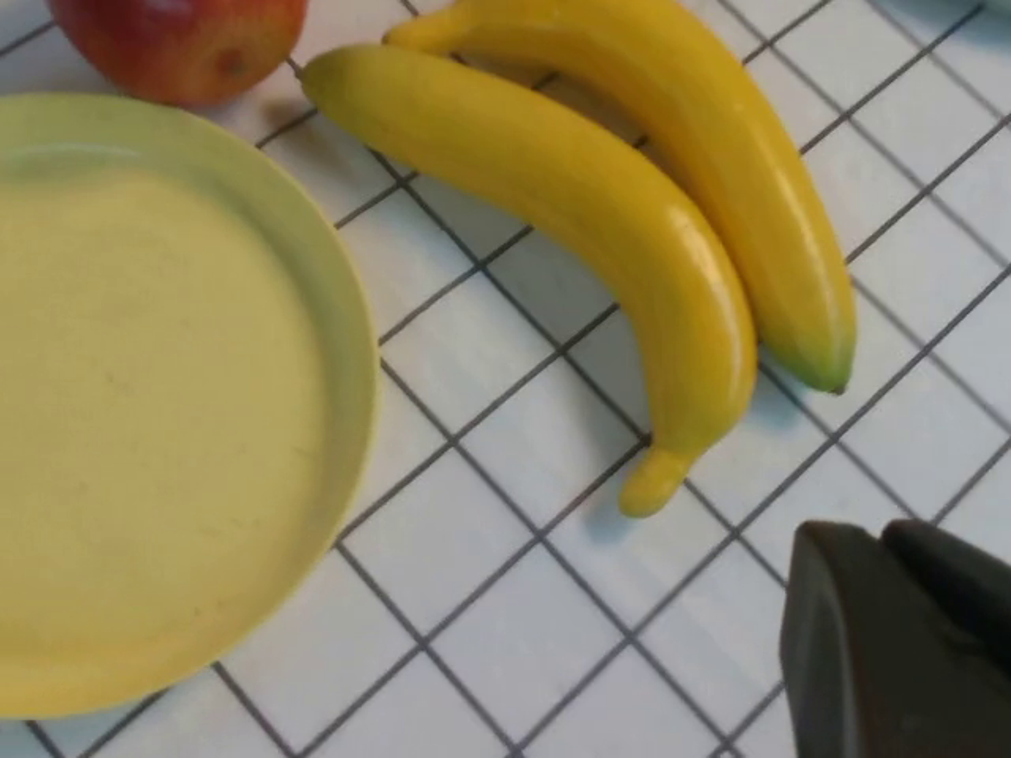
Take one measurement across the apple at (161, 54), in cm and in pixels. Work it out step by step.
Physical span ≈ 6.1 cm
Edges: (81, 54), (289, 54)
Apparent span = 289 - 81 = 208 px
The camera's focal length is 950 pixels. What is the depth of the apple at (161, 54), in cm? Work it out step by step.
Distance = focal length × physical span / apparent span = 950 × 6.1 / 208 = 27.9 cm
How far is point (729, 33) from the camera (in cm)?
34.1
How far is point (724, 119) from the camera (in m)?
0.29
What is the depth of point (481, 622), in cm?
28.2
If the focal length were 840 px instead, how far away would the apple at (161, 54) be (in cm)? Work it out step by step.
Distance = focal length × physical span / apparent span = 840 × 6.1 / 208 = 24.6 cm
